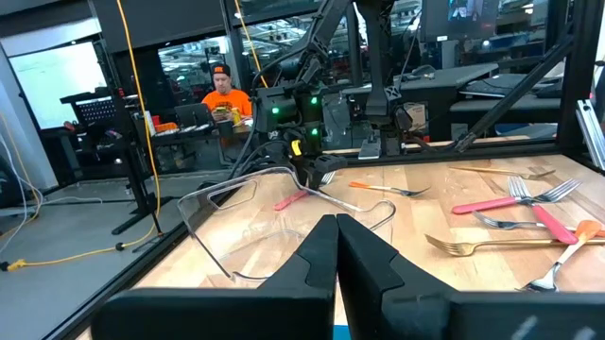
Of the surface at (19,283) and the surface at (40,89), the one with the larger depth is the surface at (40,89).
Measured from the camera, the surface at (37,105) is 3.75 m away.
The distance from the camera to the surface at (243,83) is 3.54 m.
The surface at (95,26) sits 3.47 m from the camera.
The surface at (30,110) has a depth from the camera of 3.81 m.
The camera sees the surface at (108,198) at a depth of 3.64 m.
The surface at (30,110) and the surface at (37,105) are 0.16 m apart.
